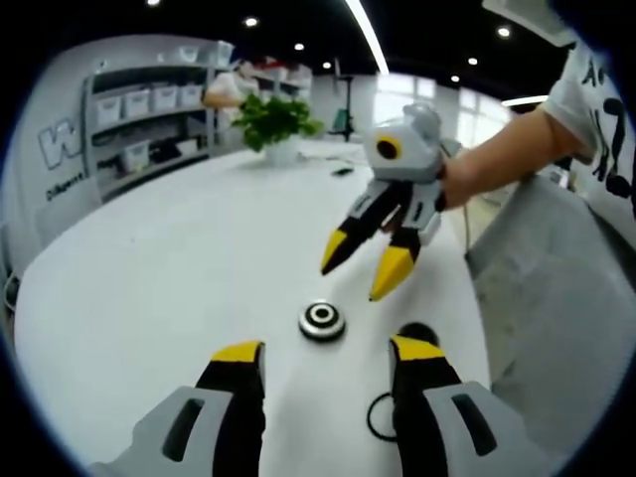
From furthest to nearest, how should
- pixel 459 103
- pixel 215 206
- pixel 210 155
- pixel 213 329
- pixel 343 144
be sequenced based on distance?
pixel 459 103
pixel 210 155
pixel 343 144
pixel 215 206
pixel 213 329

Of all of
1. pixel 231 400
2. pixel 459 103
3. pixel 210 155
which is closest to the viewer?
pixel 231 400

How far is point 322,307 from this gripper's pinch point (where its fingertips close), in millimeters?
72

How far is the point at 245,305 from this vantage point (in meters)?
0.207

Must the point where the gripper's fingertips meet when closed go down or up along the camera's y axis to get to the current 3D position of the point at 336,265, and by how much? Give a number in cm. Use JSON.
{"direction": "up", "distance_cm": 3.8}

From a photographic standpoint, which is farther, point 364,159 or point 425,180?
point 364,159

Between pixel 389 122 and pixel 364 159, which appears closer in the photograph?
pixel 389 122

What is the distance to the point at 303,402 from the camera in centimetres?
12.6

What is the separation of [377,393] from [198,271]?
250 mm

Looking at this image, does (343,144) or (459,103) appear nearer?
(343,144)

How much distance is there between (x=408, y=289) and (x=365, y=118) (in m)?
4.776

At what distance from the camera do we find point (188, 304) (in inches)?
7.74

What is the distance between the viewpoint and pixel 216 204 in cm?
44.7

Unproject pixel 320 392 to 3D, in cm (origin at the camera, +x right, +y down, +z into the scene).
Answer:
(-0.2, 11.3, 13.5)

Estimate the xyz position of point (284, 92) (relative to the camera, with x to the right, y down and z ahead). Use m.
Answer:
(-0.735, -2.886, 3.216)

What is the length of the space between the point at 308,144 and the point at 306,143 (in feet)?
0.206

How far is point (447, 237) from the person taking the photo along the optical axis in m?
0.352

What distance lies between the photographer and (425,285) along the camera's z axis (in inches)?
9.50

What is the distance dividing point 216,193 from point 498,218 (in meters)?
0.642

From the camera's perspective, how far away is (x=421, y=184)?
196mm

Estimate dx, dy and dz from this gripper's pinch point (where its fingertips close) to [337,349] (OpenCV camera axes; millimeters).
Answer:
(9, 33, 54)

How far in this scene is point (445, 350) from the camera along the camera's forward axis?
6.37 inches

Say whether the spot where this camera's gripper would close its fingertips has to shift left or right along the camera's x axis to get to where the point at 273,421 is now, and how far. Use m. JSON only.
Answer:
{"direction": "left", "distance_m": 0.039}

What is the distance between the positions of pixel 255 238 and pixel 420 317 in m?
0.259

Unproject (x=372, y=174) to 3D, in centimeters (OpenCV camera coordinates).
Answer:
(17.5, -25.3, 71.8)

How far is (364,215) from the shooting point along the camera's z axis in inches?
8.64

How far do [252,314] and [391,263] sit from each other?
0.141m
